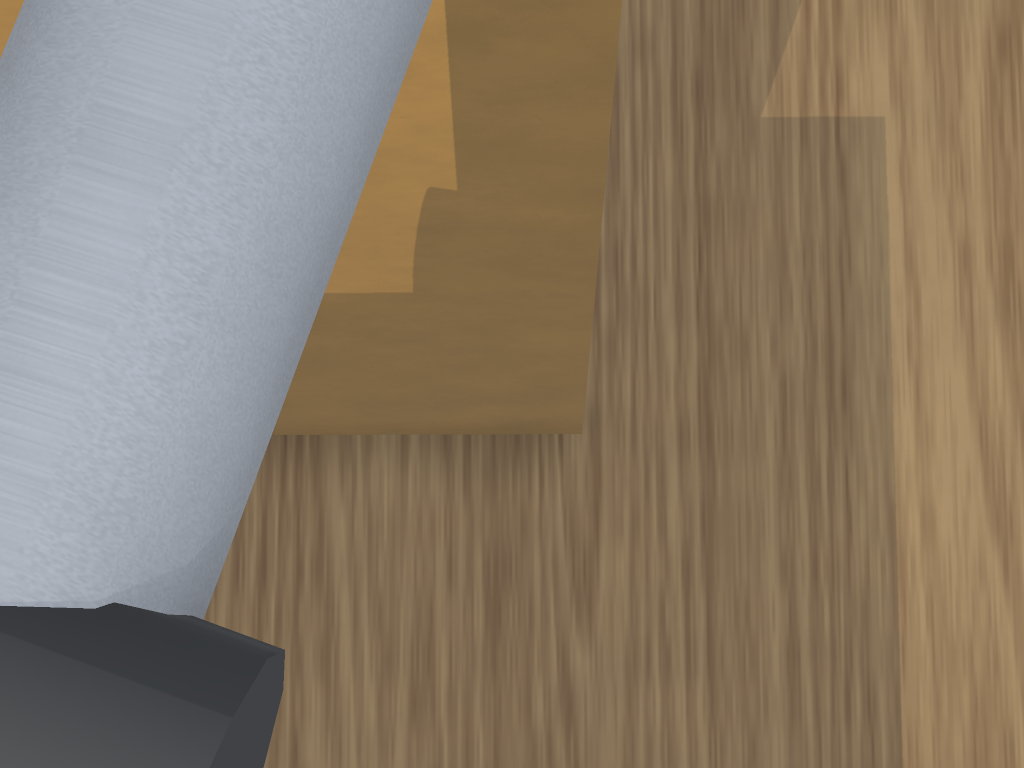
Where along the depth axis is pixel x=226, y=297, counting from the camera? about 0.58 m
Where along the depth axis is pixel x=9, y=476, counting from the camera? about 0.56 m
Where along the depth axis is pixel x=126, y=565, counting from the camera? about 0.56 m
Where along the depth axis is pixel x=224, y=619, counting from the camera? about 2.21 m
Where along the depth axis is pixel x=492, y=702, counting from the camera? about 2.20 m
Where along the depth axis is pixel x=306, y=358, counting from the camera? about 2.03 m
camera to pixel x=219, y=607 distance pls about 2.21 m
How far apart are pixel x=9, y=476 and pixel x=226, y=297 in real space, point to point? about 0.05 m
